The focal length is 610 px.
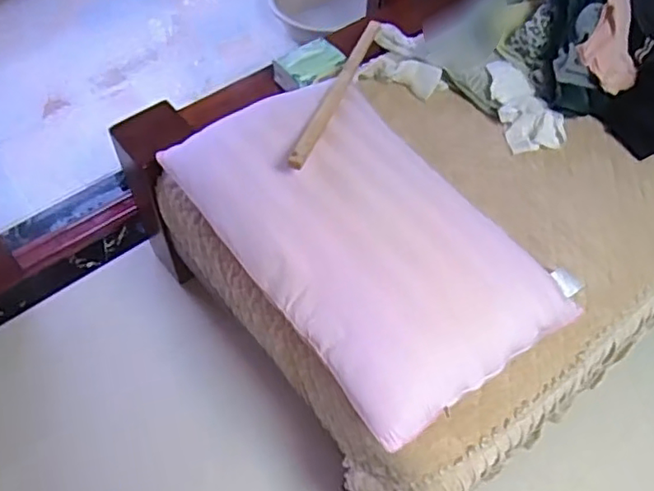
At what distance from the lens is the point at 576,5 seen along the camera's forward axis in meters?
1.187

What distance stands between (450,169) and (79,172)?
1119mm

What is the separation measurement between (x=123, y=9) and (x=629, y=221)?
5.841 feet

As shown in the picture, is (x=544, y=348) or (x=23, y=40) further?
(x=23, y=40)

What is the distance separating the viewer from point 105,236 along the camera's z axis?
1.629m

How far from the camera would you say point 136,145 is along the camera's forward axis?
3.894 feet

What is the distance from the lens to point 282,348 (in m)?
1.059

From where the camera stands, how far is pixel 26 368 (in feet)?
4.499

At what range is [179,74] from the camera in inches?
77.78

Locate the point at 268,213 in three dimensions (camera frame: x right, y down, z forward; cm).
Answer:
(-9.2, -5.0, 94.9)

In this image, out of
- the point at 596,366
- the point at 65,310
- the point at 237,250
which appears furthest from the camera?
the point at 65,310

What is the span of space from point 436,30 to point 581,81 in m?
0.543

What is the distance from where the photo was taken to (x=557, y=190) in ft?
3.939

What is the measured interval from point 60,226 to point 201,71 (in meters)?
0.683

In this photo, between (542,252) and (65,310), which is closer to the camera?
(542,252)

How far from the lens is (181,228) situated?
1.175m

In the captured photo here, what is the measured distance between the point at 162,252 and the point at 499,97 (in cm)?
90.5

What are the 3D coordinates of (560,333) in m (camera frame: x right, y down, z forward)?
(0.394, 0.148, 1.022)

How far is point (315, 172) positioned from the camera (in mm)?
993

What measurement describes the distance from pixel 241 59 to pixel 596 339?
4.627ft

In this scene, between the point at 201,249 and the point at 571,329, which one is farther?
the point at 201,249

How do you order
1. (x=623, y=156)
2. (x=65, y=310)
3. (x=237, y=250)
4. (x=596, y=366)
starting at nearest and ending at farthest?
(x=237, y=250)
(x=596, y=366)
(x=623, y=156)
(x=65, y=310)

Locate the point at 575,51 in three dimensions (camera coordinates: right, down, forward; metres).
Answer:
(0.478, -0.373, 1.165)
